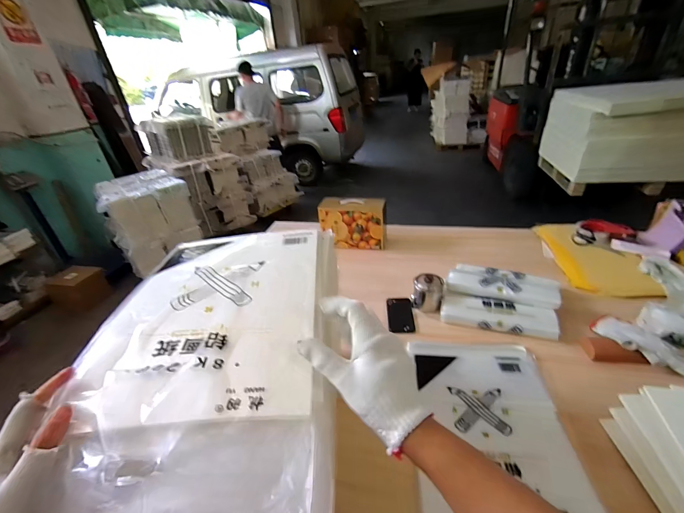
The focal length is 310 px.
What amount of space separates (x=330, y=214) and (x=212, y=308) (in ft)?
2.723

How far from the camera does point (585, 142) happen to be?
182.7cm

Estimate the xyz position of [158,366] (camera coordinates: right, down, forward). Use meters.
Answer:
(-0.198, 0.118, 0.331)

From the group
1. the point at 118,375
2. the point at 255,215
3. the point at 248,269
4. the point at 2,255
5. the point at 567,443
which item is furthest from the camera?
the point at 255,215

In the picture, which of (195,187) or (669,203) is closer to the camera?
(669,203)

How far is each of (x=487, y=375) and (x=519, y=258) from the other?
2.121 feet

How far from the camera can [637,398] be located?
59.3 cm

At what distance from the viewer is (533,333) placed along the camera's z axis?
2.615 ft

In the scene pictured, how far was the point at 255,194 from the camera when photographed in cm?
282.0

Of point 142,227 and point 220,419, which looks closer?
point 220,419

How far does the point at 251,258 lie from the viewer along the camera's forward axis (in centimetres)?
50.9

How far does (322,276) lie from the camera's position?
479mm

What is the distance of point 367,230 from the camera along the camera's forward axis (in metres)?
1.207

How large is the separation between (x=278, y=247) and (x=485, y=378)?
0.565 meters

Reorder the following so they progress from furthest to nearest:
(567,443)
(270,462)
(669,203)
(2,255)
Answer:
(2,255) → (669,203) → (567,443) → (270,462)

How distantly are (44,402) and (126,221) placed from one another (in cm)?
198.7

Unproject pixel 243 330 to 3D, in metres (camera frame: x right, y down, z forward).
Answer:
(-0.120, 0.089, 0.372)

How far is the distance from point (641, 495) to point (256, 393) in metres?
0.689

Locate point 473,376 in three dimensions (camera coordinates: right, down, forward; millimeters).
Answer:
(305, 281, 719)

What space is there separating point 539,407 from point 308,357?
1.955 feet

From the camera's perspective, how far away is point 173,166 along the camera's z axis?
7.924ft

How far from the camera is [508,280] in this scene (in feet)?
3.007
